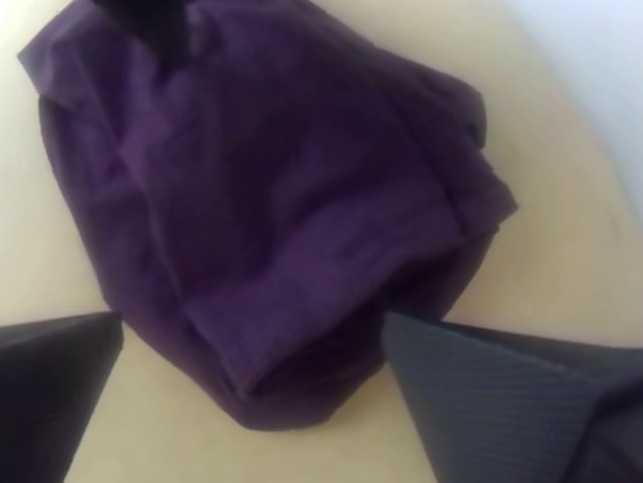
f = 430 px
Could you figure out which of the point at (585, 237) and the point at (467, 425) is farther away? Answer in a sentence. The point at (585, 237) is more distant.
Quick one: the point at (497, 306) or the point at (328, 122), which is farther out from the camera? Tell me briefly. The point at (497, 306), by depth.
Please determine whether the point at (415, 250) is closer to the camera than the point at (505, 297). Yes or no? yes
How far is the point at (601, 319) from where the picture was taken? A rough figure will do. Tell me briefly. Roughly 0.32 m.
